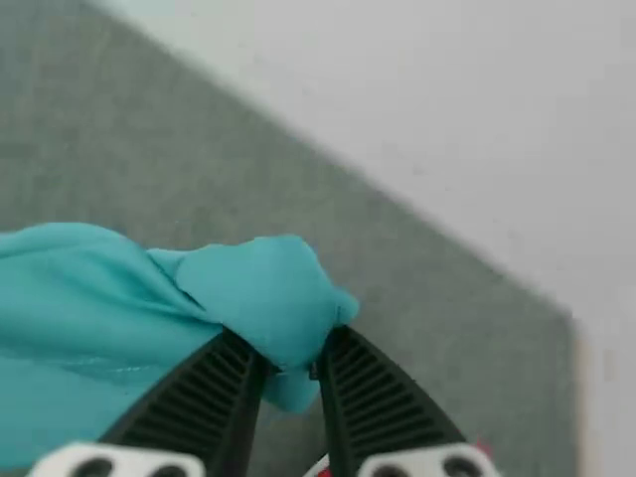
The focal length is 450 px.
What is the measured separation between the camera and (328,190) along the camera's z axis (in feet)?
1.83

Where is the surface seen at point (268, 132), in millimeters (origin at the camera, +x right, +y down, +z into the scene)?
(-75, -131, 552)

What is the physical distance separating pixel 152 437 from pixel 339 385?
0.04 meters

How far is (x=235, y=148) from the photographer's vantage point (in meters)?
0.51

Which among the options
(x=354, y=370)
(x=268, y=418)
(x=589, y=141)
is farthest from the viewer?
(x=589, y=141)

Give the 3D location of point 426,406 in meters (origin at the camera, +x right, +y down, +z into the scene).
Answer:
(0.019, 0.033, 0.090)

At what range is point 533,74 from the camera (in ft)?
1.40

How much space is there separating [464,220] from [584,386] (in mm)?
292

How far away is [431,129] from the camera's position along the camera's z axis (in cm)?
50.1

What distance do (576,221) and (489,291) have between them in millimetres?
150

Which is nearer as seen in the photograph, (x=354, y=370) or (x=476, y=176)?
(x=354, y=370)

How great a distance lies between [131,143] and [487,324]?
1.565 ft

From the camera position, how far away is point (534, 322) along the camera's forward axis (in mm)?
650

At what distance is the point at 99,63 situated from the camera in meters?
0.47

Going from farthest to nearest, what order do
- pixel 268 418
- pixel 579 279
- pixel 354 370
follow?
pixel 579 279, pixel 268 418, pixel 354 370

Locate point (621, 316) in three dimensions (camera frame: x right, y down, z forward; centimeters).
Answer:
(40.1, 10.6, 61.7)

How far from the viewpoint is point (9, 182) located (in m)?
0.37

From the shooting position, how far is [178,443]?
0.08 metres

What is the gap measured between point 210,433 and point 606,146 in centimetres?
49.9

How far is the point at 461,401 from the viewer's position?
50.7 centimetres

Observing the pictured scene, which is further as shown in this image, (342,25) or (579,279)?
(579,279)

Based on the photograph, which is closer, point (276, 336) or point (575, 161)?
point (276, 336)

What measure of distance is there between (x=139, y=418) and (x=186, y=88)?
497 millimetres
